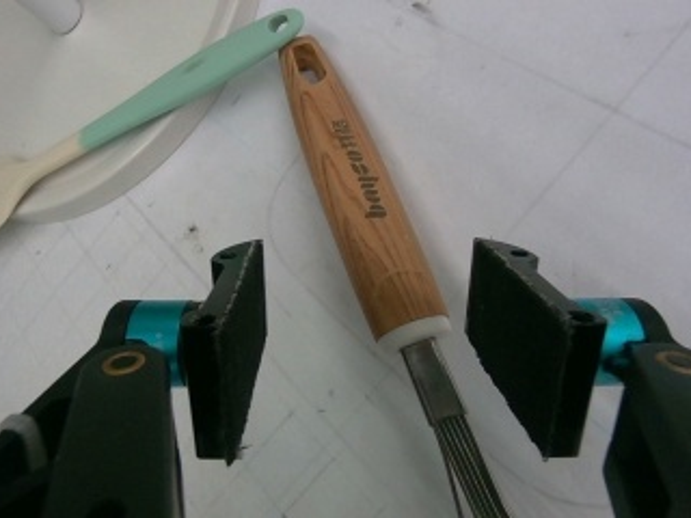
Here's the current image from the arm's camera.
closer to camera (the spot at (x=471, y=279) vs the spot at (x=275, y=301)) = spot at (x=471, y=279)
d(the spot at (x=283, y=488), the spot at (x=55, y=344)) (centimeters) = 12
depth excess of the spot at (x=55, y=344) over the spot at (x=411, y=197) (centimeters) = 4
